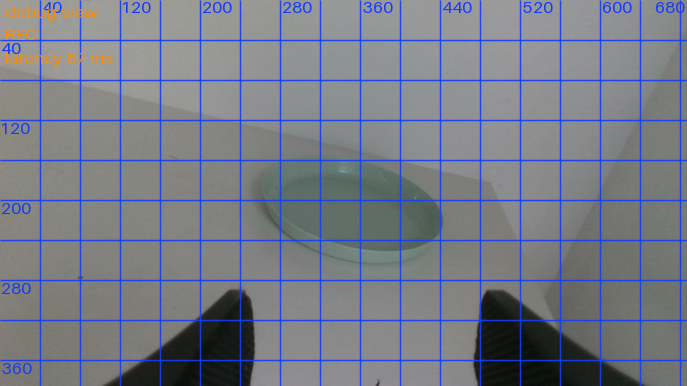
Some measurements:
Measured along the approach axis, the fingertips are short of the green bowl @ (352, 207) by 37.7 centimeters.
